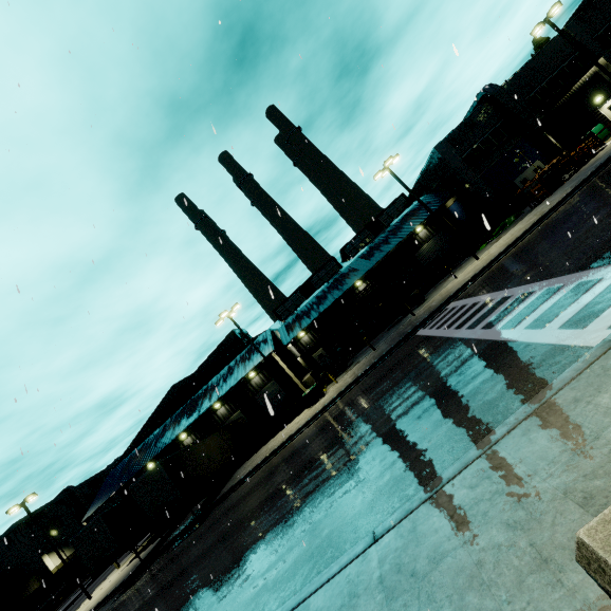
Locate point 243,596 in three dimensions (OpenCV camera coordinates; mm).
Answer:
(-1493, 7027, 7844)

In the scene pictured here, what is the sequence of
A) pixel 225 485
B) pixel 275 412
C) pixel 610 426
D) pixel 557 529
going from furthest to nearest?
pixel 275 412 > pixel 225 485 > pixel 610 426 > pixel 557 529

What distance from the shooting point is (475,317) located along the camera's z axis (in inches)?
540

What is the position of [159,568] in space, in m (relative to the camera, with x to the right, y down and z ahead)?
(-8.16, 14.66, 18.06)

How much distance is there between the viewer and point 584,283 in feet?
29.0

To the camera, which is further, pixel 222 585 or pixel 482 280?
pixel 482 280

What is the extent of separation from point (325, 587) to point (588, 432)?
15.0 ft

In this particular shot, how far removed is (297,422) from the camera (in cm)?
2387

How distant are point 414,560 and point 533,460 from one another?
6.82 ft

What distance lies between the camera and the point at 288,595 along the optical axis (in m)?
6.50

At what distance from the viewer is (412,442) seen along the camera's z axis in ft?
27.1

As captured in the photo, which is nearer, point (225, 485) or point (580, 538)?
point (580, 538)

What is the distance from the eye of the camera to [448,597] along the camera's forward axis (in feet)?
12.0

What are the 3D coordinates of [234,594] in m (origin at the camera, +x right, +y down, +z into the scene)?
(-1.83, 7.40, 8.32)

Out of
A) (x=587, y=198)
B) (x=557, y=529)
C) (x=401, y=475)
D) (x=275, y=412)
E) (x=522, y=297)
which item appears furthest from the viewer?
(x=275, y=412)

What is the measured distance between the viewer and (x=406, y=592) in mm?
4130

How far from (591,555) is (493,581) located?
315 cm

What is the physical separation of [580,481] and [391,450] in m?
5.40

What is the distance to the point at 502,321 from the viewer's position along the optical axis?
35.8ft

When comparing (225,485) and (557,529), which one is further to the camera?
(225,485)

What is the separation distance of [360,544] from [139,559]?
28.2 m

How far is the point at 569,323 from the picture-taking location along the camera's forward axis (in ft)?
24.9

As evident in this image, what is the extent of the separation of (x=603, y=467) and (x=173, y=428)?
3416 centimetres
